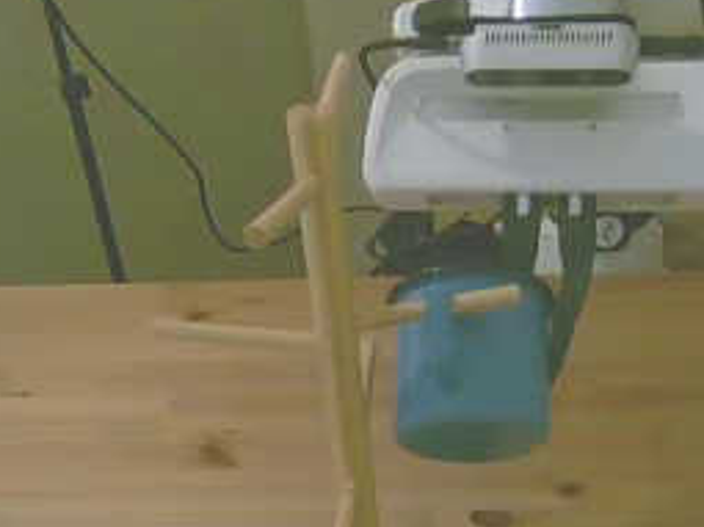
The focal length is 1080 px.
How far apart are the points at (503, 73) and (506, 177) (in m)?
0.059
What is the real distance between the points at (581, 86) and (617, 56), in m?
0.025
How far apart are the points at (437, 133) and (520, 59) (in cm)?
5.8
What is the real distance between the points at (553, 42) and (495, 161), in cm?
6.9
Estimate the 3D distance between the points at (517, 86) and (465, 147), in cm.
4.5
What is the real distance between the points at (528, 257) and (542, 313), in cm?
3.1
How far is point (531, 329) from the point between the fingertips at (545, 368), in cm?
2.2
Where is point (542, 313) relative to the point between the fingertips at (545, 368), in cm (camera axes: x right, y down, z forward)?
-0.2, -2.8, -0.5
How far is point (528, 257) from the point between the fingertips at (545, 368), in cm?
5.8
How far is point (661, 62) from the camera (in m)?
0.574
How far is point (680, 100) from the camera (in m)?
0.571
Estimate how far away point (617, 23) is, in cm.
57.2
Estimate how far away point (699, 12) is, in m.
0.642
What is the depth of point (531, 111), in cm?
57.6
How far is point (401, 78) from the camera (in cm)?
58.3
